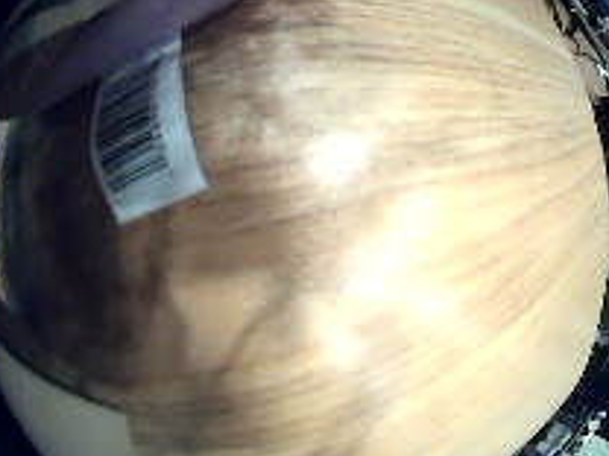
Q: How far is the surface at [273, 171] from me, looking through this camera?
A: 2.0 inches
Q: Work out how far the surface at [174, 317] is from the camera's viewpoint.
A: 1.9 inches
Q: Tell me if the surface at [481, 226] is nearer to the camera than 1 inch.
A: no
Q: Tell me the distance between the camera and the surface at [414, 314].
A: 2.2 inches
Q: From the surface at [481, 226], how far is the surface at [414, 314]?
A: 1.4 inches
Q: Give me the range from the camera to the surface at [431, 396].
A: 2.1 inches
